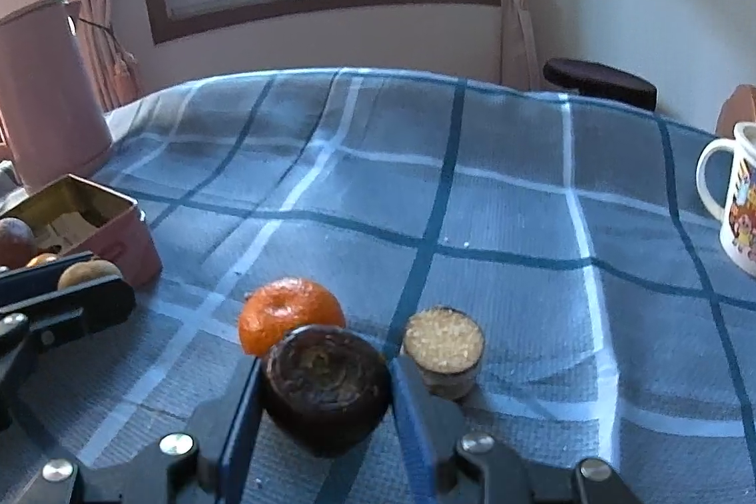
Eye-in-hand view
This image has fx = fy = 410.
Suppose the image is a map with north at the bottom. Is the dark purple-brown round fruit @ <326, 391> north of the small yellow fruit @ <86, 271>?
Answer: yes
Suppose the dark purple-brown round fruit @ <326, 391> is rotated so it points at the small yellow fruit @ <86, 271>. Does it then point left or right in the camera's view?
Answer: left
